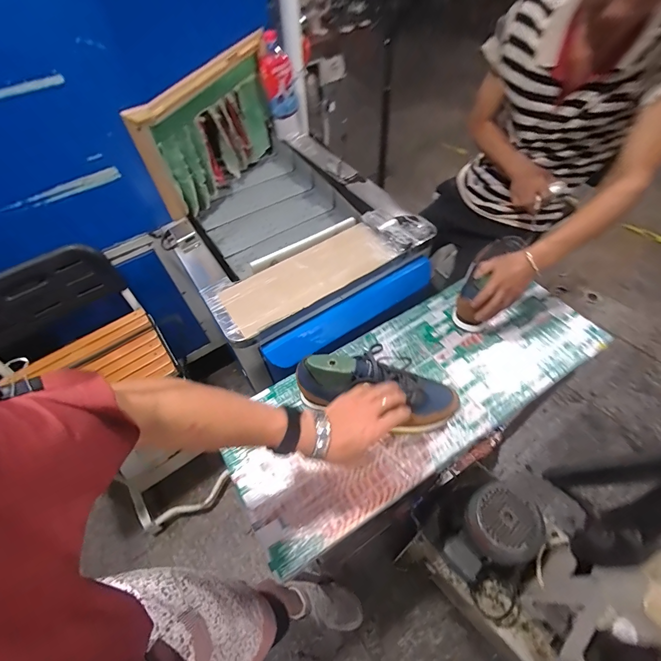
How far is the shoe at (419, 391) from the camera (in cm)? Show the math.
Edge pixels: (299, 362), (457, 410)
Actual size across the view ≈ 31.2 cm
Size in pixels = √((457 − 299)² + (410 − 362)²) = 165 px
Focal length ≈ 350 px
Distance from the camera = focal length × actual size / size in pixels = 350 × 31.2 / 165 = 66.2 cm
